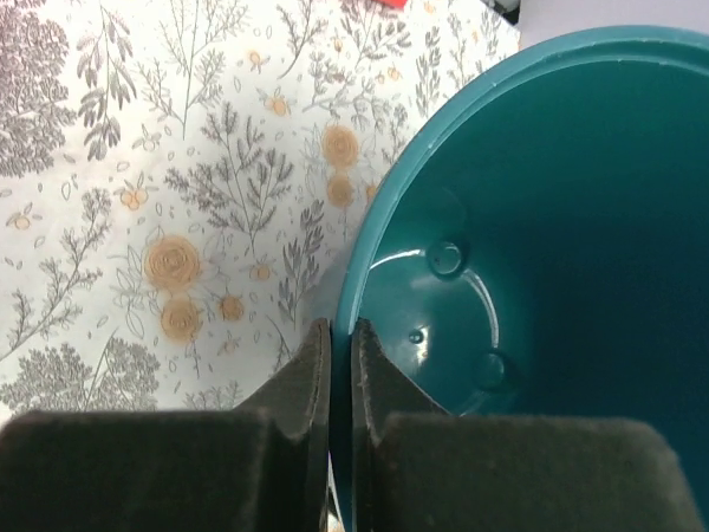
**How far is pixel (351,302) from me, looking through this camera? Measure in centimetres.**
It's 12.8 centimetres away.

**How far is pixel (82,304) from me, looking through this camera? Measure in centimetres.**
It's 29.6 centimetres away.

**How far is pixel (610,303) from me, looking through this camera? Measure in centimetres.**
It's 24.5 centimetres away.

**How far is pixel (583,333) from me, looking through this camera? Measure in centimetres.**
It's 25.4 centimetres away.

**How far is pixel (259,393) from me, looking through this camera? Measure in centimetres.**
It's 8.6 centimetres away.

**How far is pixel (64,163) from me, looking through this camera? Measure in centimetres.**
It's 29.3 centimetres away.

